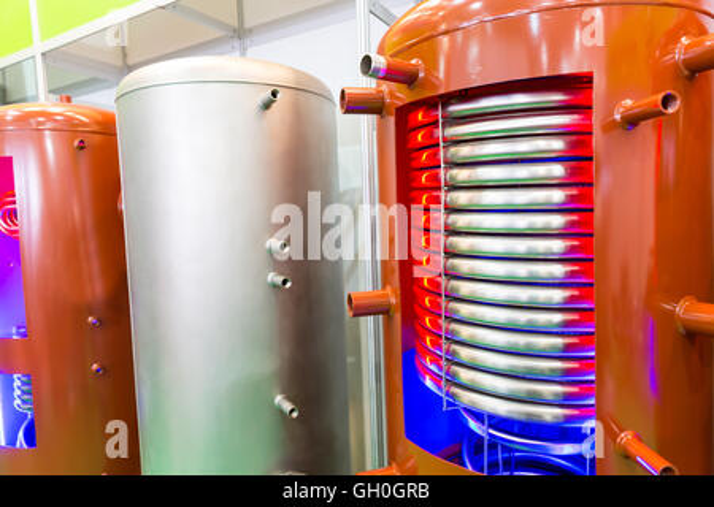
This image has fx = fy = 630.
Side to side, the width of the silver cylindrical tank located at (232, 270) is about 56 centimeters.
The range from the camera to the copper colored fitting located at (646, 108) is 109 centimeters.
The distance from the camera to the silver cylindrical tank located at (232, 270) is 166 centimeters.
